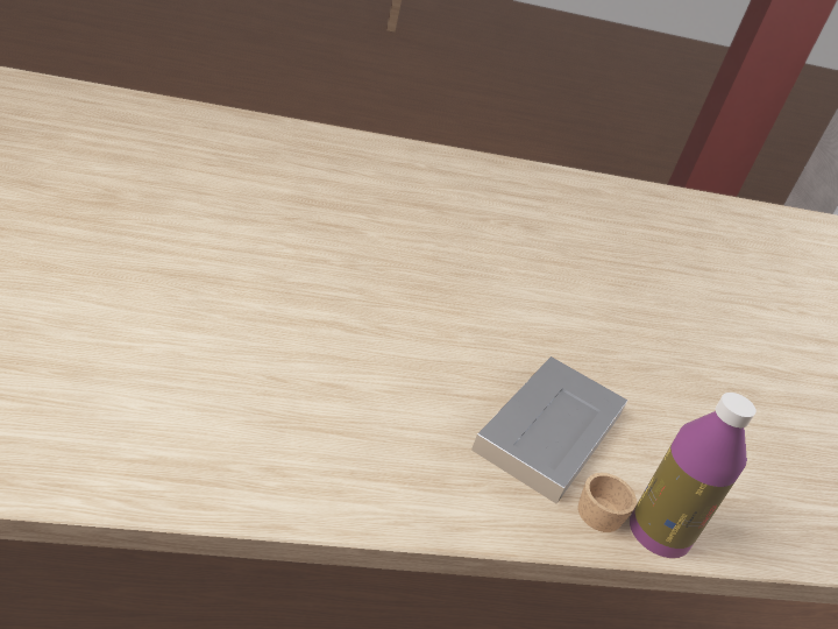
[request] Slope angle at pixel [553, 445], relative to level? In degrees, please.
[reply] 0
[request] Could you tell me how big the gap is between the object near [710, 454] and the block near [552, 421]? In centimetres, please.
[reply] 6
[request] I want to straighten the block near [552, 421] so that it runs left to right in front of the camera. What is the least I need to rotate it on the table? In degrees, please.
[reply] 57
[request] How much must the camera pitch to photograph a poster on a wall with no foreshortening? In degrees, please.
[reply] 36
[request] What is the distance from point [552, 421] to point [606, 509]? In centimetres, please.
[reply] 13
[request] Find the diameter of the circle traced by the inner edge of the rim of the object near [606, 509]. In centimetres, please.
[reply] 4
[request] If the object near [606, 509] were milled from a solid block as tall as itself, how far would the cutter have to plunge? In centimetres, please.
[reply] 3
